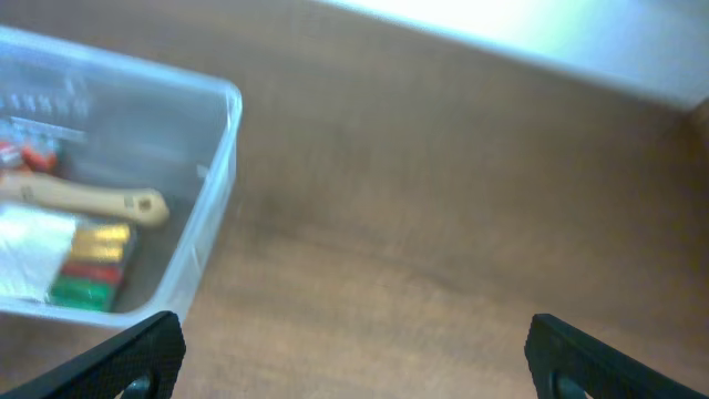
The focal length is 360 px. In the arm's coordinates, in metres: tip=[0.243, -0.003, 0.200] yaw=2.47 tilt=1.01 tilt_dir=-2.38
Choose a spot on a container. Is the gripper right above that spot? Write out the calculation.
Container: pixel (139, 115)
Going straight down, the gripper lands at: (291, 391)
Offset right in the image ≈ -0.158 m
Offset up in the image ≈ 0.209 m
Image right, in the arm's axes = (cos(yaw), sin(yaw)) = (cos(2.47), sin(2.47)) = (-0.783, 0.622)
Image up, in the arm's axes = (-sin(yaw), cos(yaw)) = (-0.622, -0.783)
Move = offset right * image right + offset up * image up = -0.158 * (-0.783, 0.622) + 0.209 * (-0.622, -0.783) = (-0.006, -0.262) m
Target = tip + move = (0.243, -0.003) + (-0.006, -0.262) = (0.237, -0.265) m
Length of the move = sqrt((-0.006)^2 + (-0.262)^2) = 0.262 m
Lined up (within 0.02 m)? 0.262 >= 0.02, so no
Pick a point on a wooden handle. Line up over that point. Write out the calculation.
Wooden handle: pixel (136, 205)
Going straight down, the gripper lands at: (291, 391)
Offset right in the image ≈ -0.138 m
Offset up in the image ≈ 0.128 m
Image right, in the arm's axes = (cos(yaw), sin(yaw)) = (cos(2.47), sin(2.47)) = (-0.783, 0.622)
Image up, in the arm's axes = (-sin(yaw), cos(yaw)) = (-0.622, -0.783)
Move = offset right * image right + offset up * image up = -0.138 * (-0.783, 0.622) + 0.128 * (-0.622, -0.783) = (0.028, -0.186) m
Target = tip + move = (0.243, -0.003) + (0.028, -0.186) = (0.271, -0.189) m
Length of the move = sqrt(0.028^2 + (-0.186)^2) = 0.188 m
Already lined up (within 0.02 m)? 0.188 >= 0.02, so no
